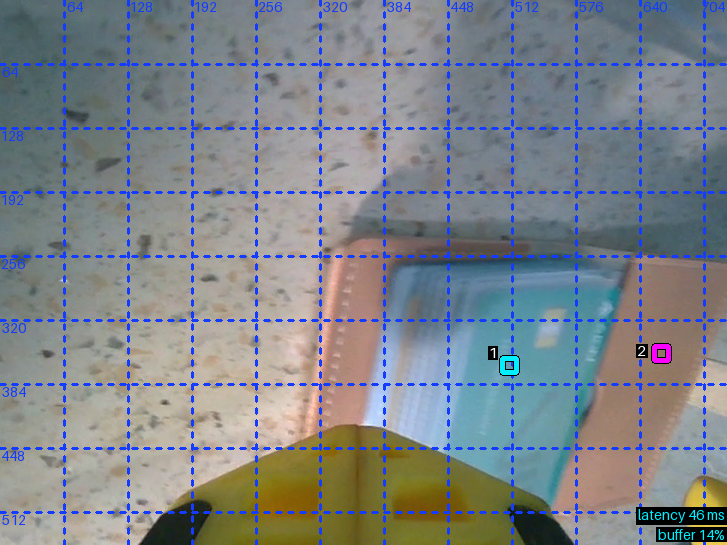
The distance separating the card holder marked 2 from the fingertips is 0.126 meters.
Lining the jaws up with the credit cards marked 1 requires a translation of 0.037 meters to the right and 0.001 meters up.
